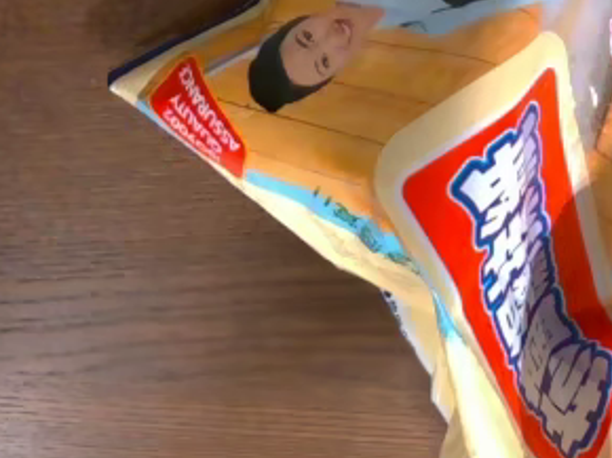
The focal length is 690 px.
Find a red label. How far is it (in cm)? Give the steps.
Location: (182, 102)
Edges: (168, 75), (220, 165)
Size in pixels = √((220 - 168)² + (165 - 75)²) = 104 px
Physical size ≈ 2.4 cm
Depth = focal length · physical size / size in pixels = 690 · 2.4 / 104 = 15.9 cm
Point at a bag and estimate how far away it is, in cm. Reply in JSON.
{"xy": [484, 100], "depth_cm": 12.3}
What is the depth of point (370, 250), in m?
0.14
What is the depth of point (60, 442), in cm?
23.5
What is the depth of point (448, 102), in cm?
12.3
